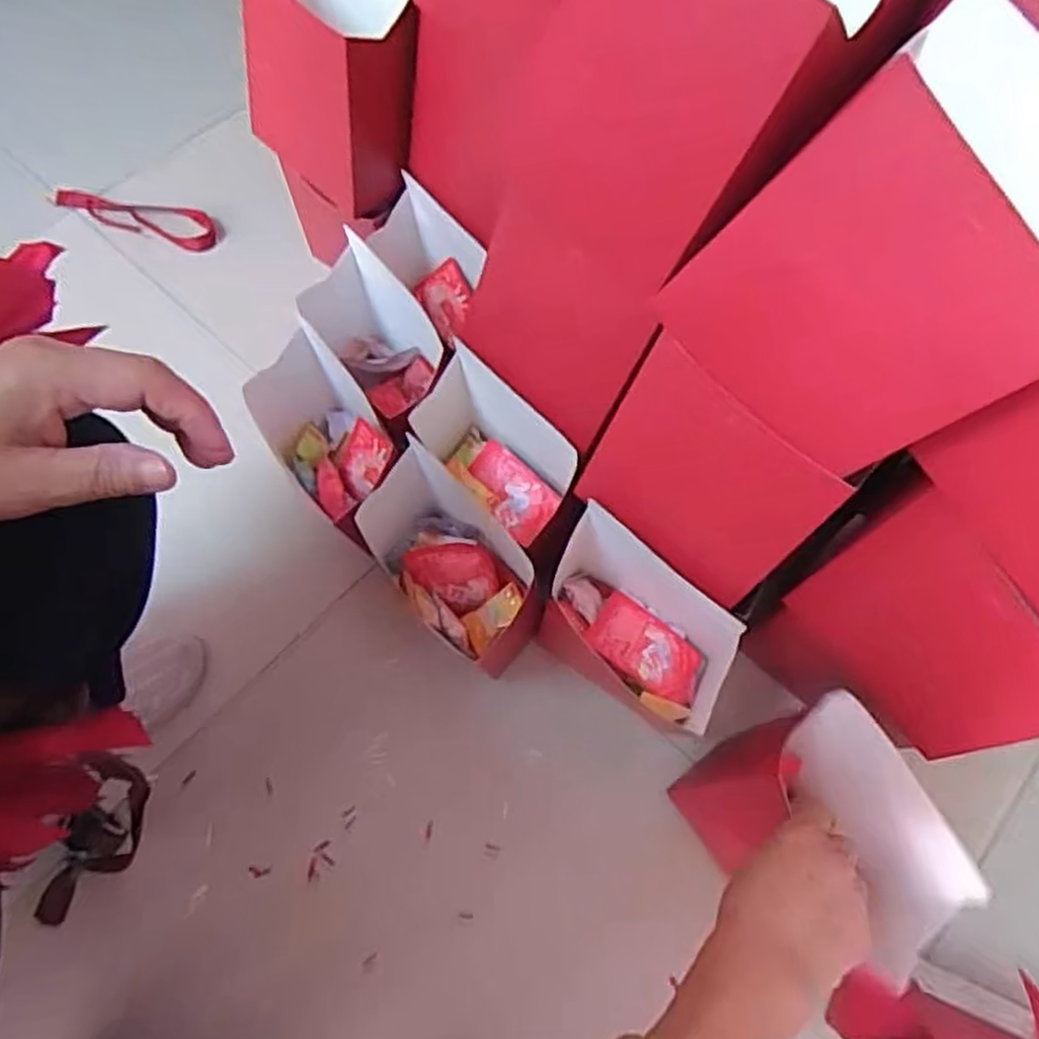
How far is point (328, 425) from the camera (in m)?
0.65
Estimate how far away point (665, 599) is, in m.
0.59
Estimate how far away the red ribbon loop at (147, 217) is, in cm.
90.0
